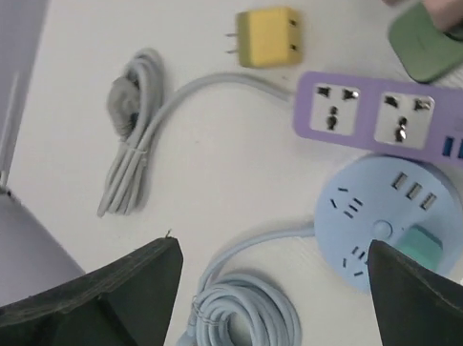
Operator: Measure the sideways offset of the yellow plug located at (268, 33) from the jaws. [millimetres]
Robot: Left: 10 mm
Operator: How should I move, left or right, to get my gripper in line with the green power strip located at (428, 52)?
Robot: Right
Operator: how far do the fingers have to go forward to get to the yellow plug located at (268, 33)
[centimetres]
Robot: About 19.7 cm
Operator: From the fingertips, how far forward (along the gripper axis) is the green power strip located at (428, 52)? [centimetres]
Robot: About 14.3 cm
